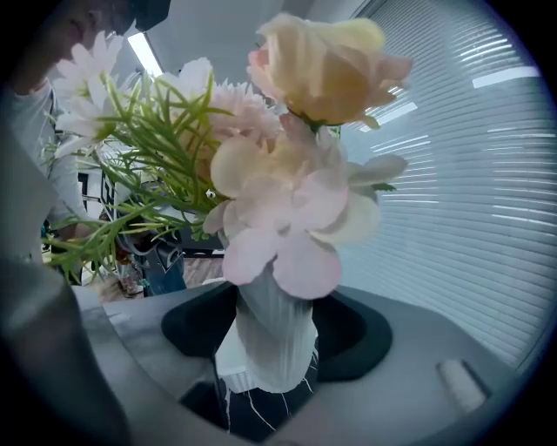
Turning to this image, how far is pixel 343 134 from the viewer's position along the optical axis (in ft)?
2.05
